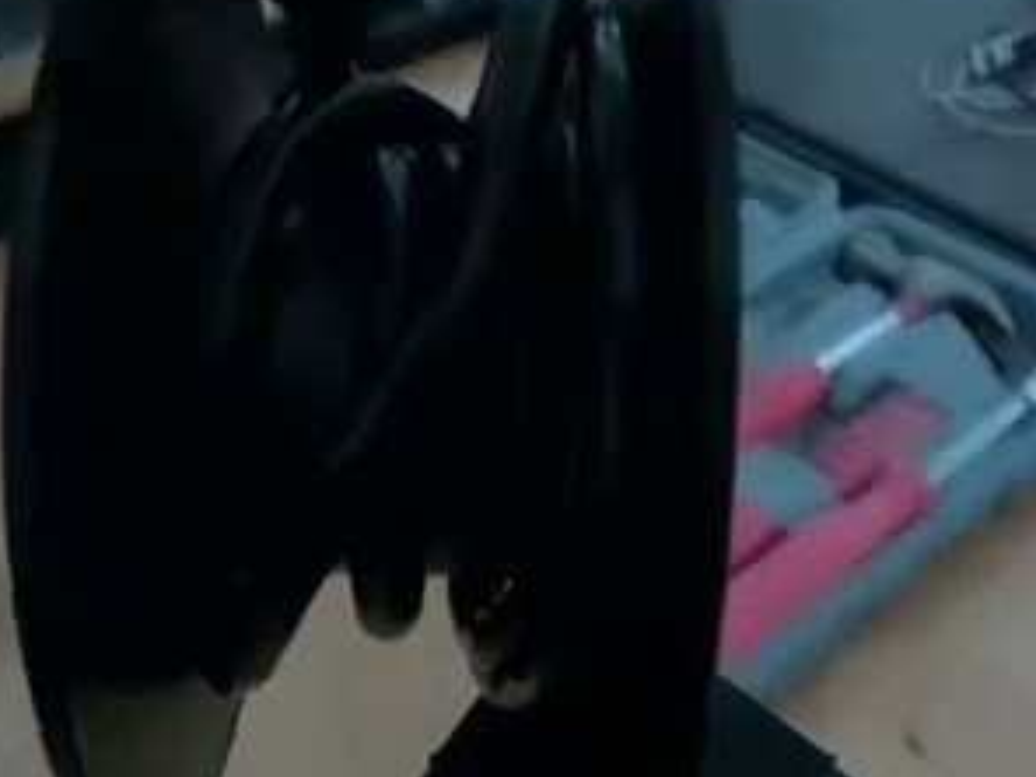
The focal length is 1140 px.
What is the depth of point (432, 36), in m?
0.610
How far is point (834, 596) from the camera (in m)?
0.307
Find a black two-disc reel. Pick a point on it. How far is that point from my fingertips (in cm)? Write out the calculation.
Where the fingertips would meet: pixel (600, 664), depth ≈ 10.9 cm
Black two-disc reel: pixel (376, 302), depth ≈ 9.2 cm
Forward = object depth − fingertip depth = 9.2 − 10.9 = -1.7 cm
Right of the fingertips ≈ -2.0 cm
Down from the fingertips ≈ -3.2 cm
Total distance = √(forward² + right² + down²) = √((-1.7)² + (-2.0)² + (-3.2)²) = 4.1 cm
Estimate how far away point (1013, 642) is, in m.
0.317
